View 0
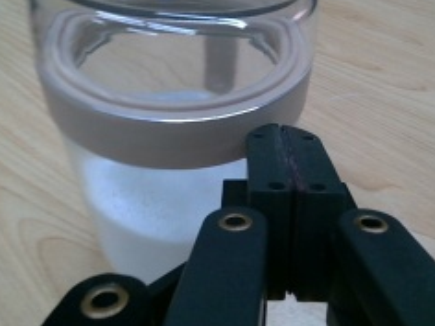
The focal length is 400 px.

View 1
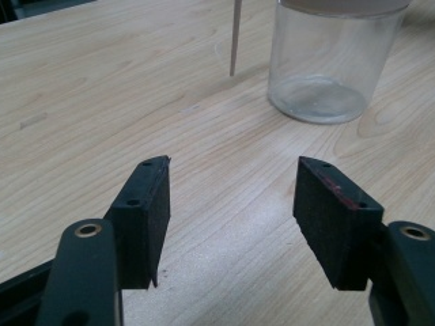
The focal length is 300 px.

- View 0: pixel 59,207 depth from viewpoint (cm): 19
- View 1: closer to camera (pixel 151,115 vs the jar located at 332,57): jar located at 332,57
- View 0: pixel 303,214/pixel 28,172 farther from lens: pixel 28,172
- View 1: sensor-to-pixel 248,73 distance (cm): 28
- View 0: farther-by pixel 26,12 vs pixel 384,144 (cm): 9
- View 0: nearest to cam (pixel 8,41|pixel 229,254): pixel 229,254
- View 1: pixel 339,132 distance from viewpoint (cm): 21
